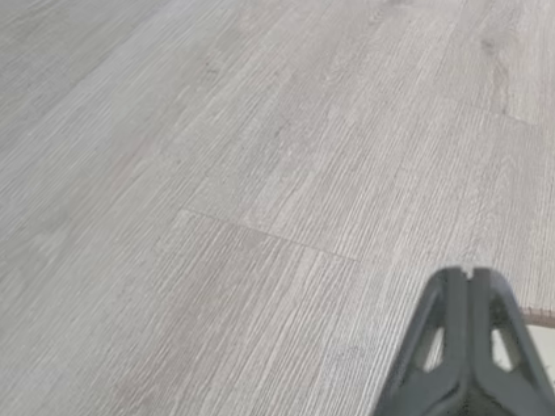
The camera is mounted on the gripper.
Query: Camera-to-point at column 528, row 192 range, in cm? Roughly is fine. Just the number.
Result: 72
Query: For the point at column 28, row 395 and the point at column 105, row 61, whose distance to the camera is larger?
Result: point at column 105, row 61
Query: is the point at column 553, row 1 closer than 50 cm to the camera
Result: no
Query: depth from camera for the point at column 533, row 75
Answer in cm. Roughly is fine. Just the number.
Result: 88
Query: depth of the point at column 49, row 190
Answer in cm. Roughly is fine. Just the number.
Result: 72
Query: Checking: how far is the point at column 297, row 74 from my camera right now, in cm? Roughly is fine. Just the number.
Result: 86
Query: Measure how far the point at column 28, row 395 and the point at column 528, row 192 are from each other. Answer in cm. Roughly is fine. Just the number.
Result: 53
